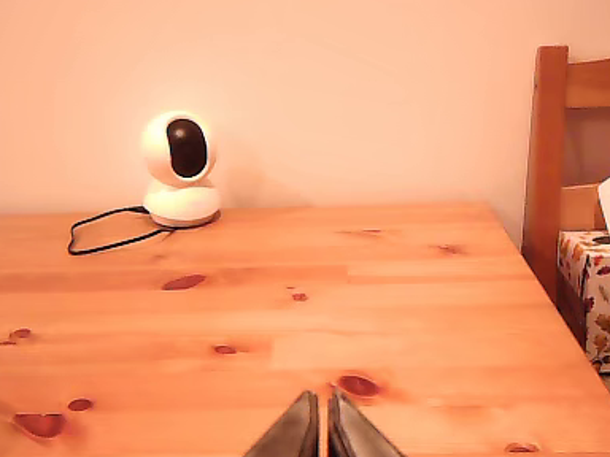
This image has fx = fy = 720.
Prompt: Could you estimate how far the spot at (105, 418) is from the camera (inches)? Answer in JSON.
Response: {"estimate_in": 17.8}

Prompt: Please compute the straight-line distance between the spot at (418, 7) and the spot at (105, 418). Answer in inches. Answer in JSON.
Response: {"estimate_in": 21.2}

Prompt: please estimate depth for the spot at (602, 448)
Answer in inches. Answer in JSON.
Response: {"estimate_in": 16.7}

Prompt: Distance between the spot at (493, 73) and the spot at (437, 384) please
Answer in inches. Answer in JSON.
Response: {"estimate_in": 17.1}

